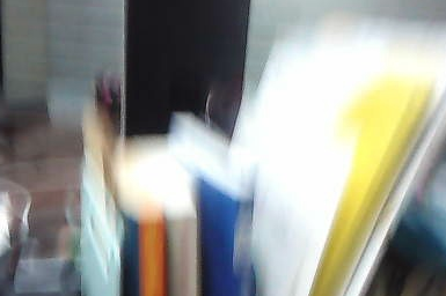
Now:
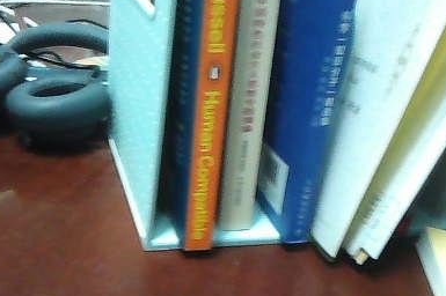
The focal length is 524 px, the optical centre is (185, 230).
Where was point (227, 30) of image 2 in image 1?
[161, 280]
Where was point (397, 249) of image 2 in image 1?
out of view
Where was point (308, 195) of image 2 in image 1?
out of view
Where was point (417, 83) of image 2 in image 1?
out of view
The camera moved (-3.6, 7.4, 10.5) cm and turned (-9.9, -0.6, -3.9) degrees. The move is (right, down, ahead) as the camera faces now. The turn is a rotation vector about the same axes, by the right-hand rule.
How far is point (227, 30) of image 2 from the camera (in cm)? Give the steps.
Match in image 1: (161, 280)
Lens distortion: small
Without the rotation = (161, 280) rotated by (9.9, 0.6, 3.9) degrees = (166, 188)
Disparity in y = 188 − 30 = 158 px
Pixels from centre = 188 − 230 = -42 px
Depth = (focal length × move down − pixels from centre × move ahead) ÷ disparity = (524 × 7.4 − (-42) × 10.5) ÷ 158 = (3877.6 − (-441)) ÷ 158 = 4318.6 ÷ 158 = 27.3 cm
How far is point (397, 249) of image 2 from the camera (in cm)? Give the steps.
Match in image 1: out of view, so can't triangulate
Depth ≈ 37.5 cm
